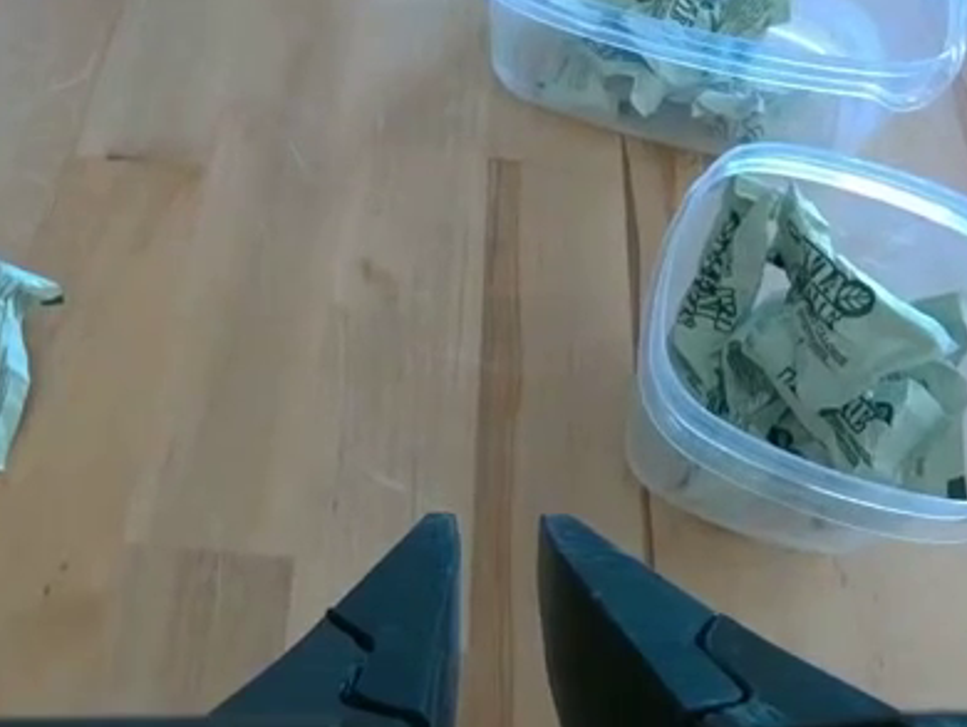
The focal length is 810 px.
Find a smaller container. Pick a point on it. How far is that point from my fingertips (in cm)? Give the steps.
Where the fingertips would meet: pixel (520, 558), depth: about 10.9 cm
Smaller container: pixel (926, 239), depth: about 18.8 cm
Forward = object depth - fingertip depth = 18.8 - 10.9 = 7.9 cm
Right of the fingertips: about 10.2 cm
Down from the fingertips: about -6.1 cm
Distance = sqrt(forward^2 + right^2 + down^2) = sqrt(7.9^2 + 10.2^2 + (-6.1)^2) = 14.3 cm
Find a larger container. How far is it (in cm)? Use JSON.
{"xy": [859, 18], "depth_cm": 28.1}
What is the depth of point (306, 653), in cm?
6.8
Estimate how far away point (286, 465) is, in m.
0.211
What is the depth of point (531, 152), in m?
0.261
